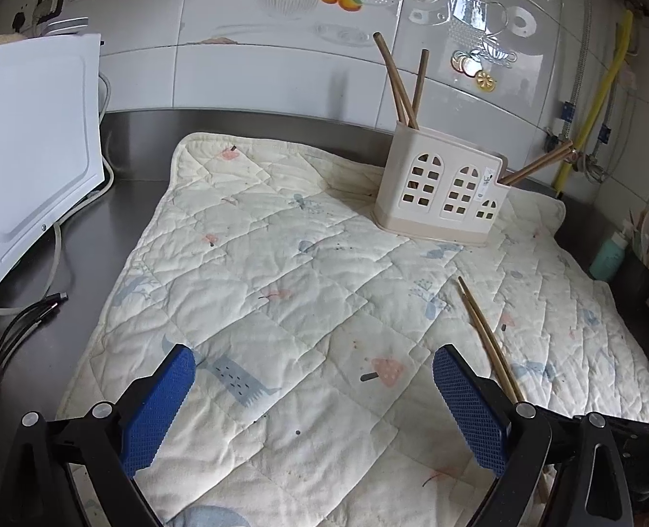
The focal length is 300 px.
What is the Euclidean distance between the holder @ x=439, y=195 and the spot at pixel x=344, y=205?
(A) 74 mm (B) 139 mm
B
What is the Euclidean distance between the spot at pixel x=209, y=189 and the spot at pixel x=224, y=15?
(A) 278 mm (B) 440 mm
A
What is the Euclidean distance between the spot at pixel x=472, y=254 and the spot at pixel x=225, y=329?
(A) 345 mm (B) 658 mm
A
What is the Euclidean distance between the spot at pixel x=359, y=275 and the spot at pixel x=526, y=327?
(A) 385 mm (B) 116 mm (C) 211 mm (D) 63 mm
C
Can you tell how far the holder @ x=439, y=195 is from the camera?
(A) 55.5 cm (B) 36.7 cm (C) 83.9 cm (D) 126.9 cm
B
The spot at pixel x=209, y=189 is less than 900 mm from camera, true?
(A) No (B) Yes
B
